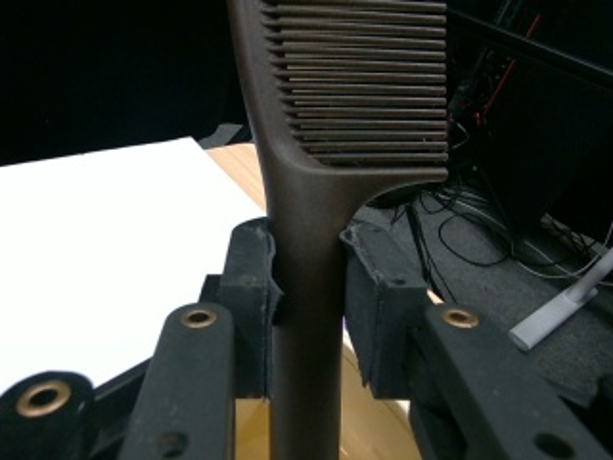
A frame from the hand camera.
(1) How far would I have to move to get from point (192, 238) to the dark brown comb @ (324, 152) in a straight line?
(A) 19.4 inches (B) 10.7 inches
Solution: B
(2) How far would I have to move to get from point (533, 194) to point (249, 351) in a straight line?
(A) 35.6 inches (B) 62.3 inches
Solution: B
(3) How far would I have to move to get from point (23, 257) to point (552, 209) in a straight line?
(A) 72.1 inches (B) 33.7 inches
Solution: A
